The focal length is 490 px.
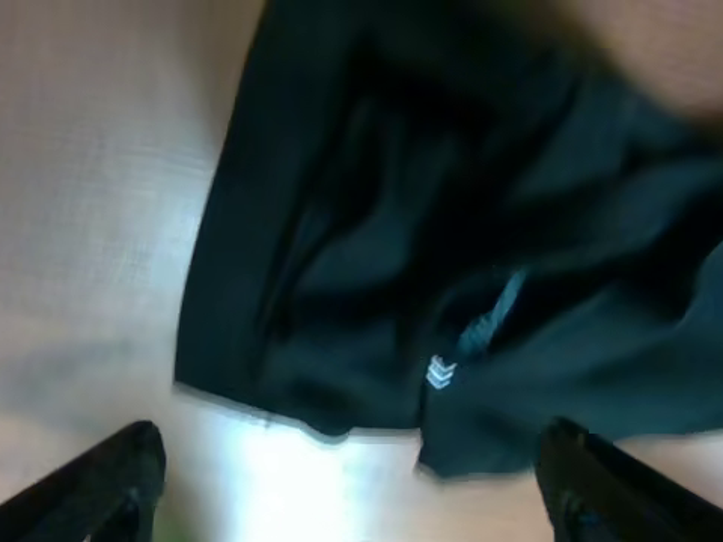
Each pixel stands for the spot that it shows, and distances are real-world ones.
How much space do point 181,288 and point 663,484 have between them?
0.533ft

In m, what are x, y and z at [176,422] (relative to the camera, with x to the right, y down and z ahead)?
(-0.080, 0.066, 0.210)

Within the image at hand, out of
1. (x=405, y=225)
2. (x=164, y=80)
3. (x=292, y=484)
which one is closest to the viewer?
(x=164, y=80)

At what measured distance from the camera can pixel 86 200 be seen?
166 mm

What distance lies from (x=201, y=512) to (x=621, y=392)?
0.690ft

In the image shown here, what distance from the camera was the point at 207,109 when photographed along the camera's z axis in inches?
6.31

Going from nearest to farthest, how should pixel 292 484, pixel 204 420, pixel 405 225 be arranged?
1. pixel 405 225
2. pixel 204 420
3. pixel 292 484

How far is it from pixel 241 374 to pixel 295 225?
6.9cm

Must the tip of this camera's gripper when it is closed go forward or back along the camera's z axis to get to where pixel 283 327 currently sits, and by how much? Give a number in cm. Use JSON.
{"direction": "forward", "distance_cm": 9.9}

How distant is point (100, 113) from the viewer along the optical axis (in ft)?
0.510

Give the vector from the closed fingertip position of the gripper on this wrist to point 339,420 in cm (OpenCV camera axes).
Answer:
(-0.7, 3.4, 12.5)

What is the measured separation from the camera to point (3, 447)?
20.2 cm

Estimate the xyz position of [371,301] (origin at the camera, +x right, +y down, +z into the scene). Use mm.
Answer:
(4, 12, 197)

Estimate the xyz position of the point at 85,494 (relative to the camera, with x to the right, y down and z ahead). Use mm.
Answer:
(-39, 31, 67)

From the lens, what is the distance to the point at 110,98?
15.4 centimetres

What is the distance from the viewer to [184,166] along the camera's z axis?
167 millimetres

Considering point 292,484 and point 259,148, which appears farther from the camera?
point 292,484

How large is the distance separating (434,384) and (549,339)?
5.3 centimetres

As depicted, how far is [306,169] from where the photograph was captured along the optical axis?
174 millimetres

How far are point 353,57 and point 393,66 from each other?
14mm

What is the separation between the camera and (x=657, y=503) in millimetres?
63

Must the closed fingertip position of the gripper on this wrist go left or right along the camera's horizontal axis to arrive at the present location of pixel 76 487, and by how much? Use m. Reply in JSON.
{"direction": "left", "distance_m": 0.036}

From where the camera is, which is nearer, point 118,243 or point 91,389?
point 118,243

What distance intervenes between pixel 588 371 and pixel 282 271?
0.148 metres

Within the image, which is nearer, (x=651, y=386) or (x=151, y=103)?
(x=151, y=103)

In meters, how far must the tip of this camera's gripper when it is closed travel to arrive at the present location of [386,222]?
0.104

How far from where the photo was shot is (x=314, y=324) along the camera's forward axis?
0.194 m
